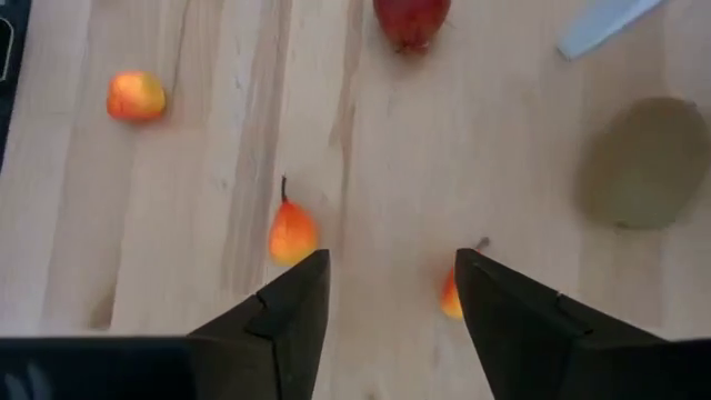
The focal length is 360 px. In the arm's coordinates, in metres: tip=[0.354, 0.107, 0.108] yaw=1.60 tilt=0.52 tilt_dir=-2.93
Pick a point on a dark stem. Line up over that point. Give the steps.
Dark stem: pixel (283, 195)
Where the gripper would land: (393, 259)
Offset right in the image ≈ -0.067 m
Offset up in the image ≈ 0.039 m
Image right, in the arm's axes = (cos(yaw), sin(yaw)) = (cos(1.60), sin(1.60)) = (-0.029, 1.000)
Image up, in the arm's axes = (-sin(yaw), cos(yaw)) = (-1.000, -0.029)
Move = offset right × image right + offset up × image up = -0.067 × (-0.029, 1.000) + 0.039 × (-1.000, -0.029) = (-0.037, -0.068) m
Goal = tip + move = (0.354, 0.107) + (-0.037, -0.068) = (0.317, 0.039) m
Length of the move = √((-0.037)² + (-0.068)²) = 0.077 m
Lined up to begin with (within 0.02 m)? 0.077 ≥ 0.02, so no
